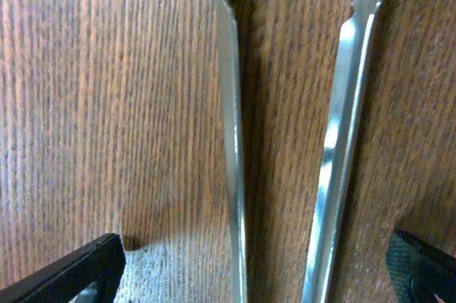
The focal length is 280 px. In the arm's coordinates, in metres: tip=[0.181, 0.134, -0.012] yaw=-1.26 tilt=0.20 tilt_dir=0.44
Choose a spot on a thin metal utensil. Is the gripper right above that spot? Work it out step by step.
Thin metal utensil: at (349, 73)
Where the gripper would land: (255, 240)
Error right in the picture ~ 0.027 m
Error up in the picture ~ 0.058 m
Picture right, in the arm's axes = (cos(yaw), sin(yaw)) = (cos(-1.26), sin(-1.26)) = (0.306, -0.952)
Picture up, in the arm's axes = (-sin(yaw), cos(yaw)) = (0.952, 0.306)
Move = error right * picture right + error up * picture up = 0.027 * (0.306, -0.952) + 0.058 * (0.952, 0.306) = (0.063, -0.008) m
Target = tip + move = (0.181, 0.134) + (0.063, -0.008) = (0.244, 0.126) m
Length of the move = sqrt(0.063**2 + (-0.008)**2) = 0.064 m
Lined up (within 0.02 m)? 0.064 >= 0.02, so no
